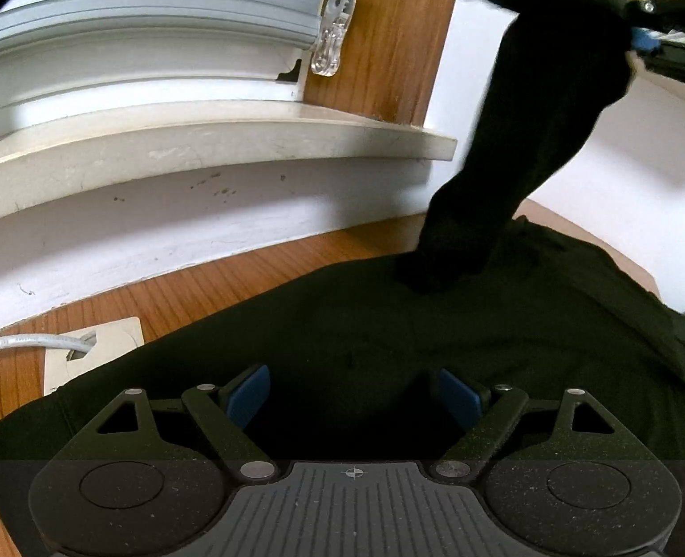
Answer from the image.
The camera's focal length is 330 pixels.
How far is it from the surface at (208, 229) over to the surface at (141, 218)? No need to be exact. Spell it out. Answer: fifty-four millimetres
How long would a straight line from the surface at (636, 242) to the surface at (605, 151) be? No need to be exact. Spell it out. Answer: two hundred thirty-one millimetres
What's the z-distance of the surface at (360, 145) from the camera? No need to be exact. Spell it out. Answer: two hundred thirty-six millimetres
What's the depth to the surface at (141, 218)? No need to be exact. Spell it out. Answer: one hundred eighty-seven millimetres
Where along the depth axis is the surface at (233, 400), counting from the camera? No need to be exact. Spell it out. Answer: ninety-eight millimetres
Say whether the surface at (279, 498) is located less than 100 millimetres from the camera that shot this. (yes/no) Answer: yes
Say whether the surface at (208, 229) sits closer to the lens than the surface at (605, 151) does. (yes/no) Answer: yes
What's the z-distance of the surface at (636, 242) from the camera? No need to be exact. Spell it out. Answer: five hundred sixty-nine millimetres
